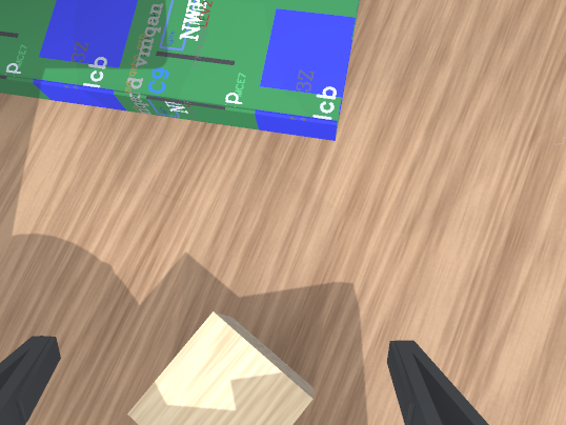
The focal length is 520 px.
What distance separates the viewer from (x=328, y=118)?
0.15 m

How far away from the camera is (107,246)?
15.4cm

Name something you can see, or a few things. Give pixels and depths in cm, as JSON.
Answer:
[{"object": "block", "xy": [222, 401], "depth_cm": 11.3}]

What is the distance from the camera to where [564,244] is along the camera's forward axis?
147mm

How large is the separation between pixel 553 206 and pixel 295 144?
3.00 inches

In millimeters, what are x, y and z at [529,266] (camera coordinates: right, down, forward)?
(68, 15, 146)

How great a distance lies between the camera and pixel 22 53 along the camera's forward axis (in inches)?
6.23

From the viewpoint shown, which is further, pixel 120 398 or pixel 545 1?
pixel 545 1

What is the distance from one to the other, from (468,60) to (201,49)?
82 millimetres

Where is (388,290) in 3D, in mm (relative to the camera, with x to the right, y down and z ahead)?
(30, 22, 146)

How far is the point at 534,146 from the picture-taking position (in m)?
0.15

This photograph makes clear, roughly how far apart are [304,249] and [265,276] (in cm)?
1.4

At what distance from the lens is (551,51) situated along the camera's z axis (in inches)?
6.35

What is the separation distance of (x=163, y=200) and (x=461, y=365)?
9.7 centimetres

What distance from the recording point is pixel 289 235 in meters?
0.15

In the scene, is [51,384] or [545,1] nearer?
[51,384]

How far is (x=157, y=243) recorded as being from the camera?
15.4cm
